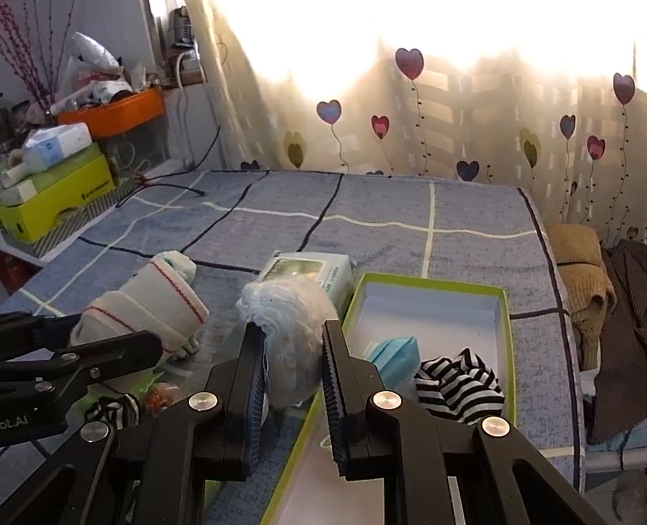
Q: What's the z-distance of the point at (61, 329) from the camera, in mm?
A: Estimated at 160 mm.
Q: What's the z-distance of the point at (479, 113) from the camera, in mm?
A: Estimated at 575 mm.
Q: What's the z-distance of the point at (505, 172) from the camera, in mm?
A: Estimated at 639 mm.
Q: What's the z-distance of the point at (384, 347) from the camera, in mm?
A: Estimated at 285 mm.
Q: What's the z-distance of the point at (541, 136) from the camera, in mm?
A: Estimated at 550 mm.
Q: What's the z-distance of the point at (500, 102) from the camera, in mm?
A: Estimated at 559 mm.
